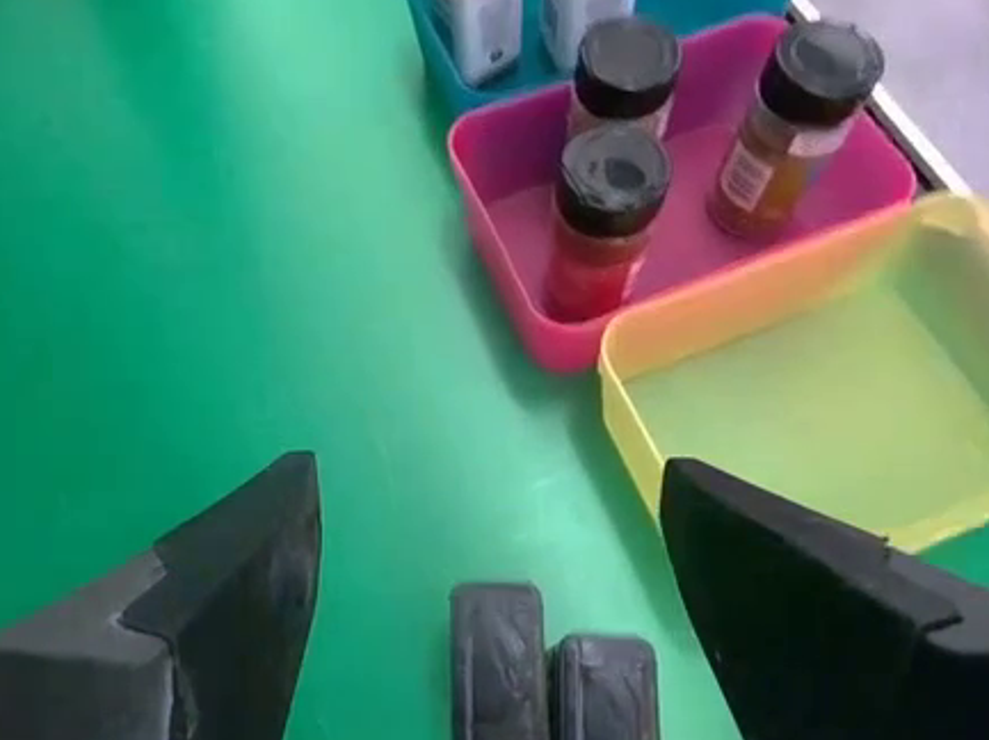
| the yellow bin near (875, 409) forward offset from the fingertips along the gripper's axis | 0.225 m |
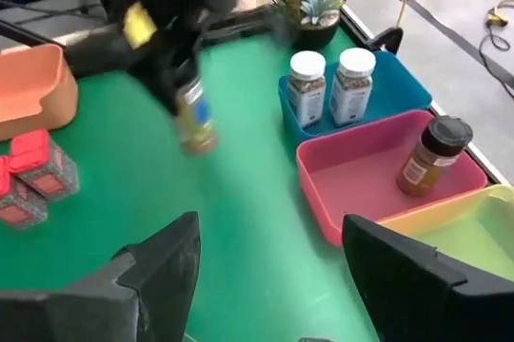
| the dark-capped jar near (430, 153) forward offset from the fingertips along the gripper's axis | 0.233 m |
